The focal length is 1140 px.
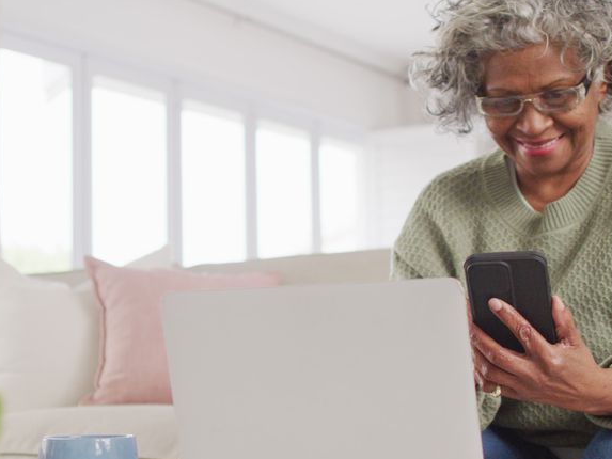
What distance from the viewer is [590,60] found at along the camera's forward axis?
5.10 feet

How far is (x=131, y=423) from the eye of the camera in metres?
2.24

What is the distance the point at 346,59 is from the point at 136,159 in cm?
217

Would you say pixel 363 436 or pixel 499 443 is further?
pixel 499 443

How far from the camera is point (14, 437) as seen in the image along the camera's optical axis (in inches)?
91.6

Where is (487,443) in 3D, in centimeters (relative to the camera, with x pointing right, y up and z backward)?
(25, -29, -154)

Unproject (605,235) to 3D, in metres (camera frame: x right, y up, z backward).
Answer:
(0.41, -0.01, -1.54)

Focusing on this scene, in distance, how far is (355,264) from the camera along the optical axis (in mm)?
2675

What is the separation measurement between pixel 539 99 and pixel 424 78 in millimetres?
268

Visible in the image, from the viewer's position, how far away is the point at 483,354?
52.1 inches

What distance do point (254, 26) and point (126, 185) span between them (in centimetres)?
143

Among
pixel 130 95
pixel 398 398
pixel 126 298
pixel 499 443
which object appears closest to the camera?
pixel 398 398

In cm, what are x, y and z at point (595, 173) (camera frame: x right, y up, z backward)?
(41, 8, -160)

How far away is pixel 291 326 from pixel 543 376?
388 millimetres

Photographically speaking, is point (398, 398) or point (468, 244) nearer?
point (398, 398)

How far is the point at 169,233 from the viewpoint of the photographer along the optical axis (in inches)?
257

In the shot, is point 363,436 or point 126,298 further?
point 126,298

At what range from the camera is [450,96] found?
1745 millimetres

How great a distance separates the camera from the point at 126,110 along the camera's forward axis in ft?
20.8

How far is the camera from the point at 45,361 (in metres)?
2.71

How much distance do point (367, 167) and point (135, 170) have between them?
8.47 feet

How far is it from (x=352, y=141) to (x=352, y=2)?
68.6 inches

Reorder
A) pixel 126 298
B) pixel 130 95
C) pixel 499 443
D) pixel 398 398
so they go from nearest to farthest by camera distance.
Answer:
1. pixel 398 398
2. pixel 499 443
3. pixel 126 298
4. pixel 130 95
